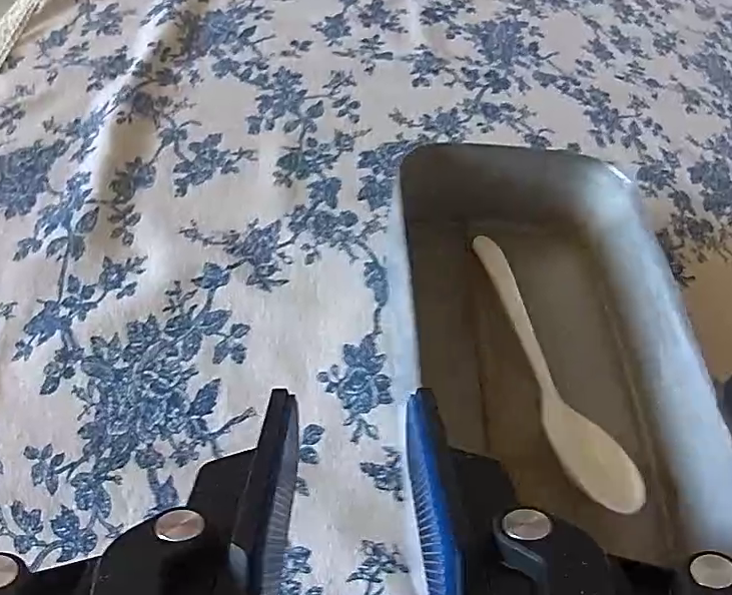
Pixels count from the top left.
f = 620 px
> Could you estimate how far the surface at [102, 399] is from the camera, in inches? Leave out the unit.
9.8
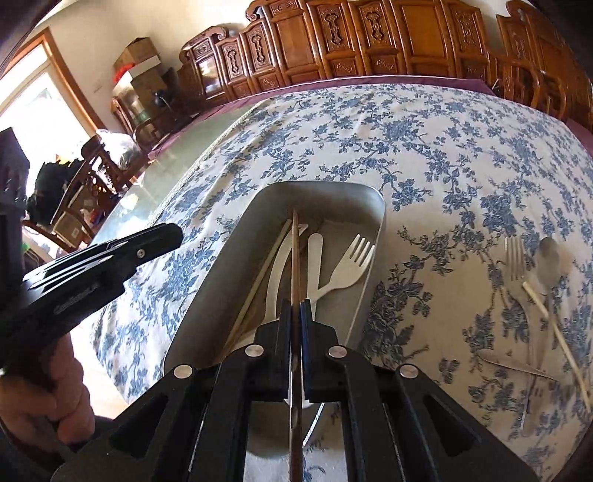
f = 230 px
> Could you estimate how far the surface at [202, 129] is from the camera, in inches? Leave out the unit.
26.1
